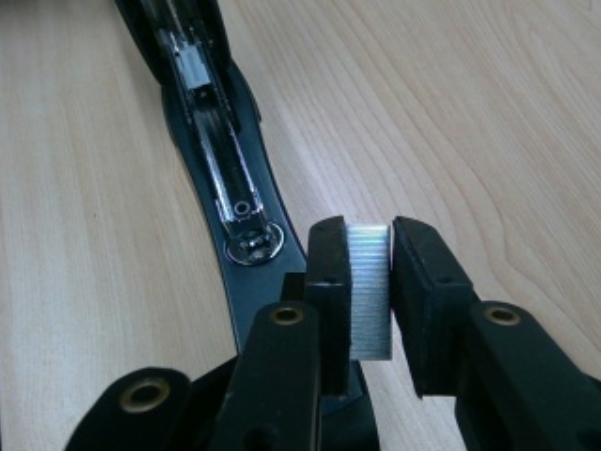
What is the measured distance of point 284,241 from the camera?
0.655ft

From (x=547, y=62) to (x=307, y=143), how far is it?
0.17 meters

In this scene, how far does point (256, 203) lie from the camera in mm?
197

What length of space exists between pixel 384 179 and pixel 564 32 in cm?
17.5

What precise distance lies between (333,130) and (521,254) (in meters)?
0.13

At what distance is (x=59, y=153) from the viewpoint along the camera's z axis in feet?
0.84

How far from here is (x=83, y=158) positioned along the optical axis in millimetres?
253

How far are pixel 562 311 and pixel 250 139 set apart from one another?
18.3cm

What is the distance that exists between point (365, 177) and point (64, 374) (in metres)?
0.18

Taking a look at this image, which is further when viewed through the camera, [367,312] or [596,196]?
[596,196]

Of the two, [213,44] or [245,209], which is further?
[213,44]

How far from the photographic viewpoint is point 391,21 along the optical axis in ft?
0.93

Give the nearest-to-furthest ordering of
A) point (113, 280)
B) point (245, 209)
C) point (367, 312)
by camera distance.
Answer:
point (367, 312)
point (245, 209)
point (113, 280)

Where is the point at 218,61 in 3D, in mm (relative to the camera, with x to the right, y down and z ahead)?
(-45, -91, 231)

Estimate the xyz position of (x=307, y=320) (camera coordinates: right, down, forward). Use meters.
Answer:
(0.001, 0.016, 0.069)

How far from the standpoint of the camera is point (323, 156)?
9.41 inches

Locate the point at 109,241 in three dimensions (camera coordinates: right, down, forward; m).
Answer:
(-0.102, 0.009, 0.228)

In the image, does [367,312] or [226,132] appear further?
[226,132]

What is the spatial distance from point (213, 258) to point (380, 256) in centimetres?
13.6

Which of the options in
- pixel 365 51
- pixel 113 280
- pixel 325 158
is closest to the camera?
pixel 113 280

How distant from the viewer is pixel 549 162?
22.4cm

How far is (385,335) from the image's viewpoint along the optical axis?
95mm

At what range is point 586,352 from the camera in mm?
180
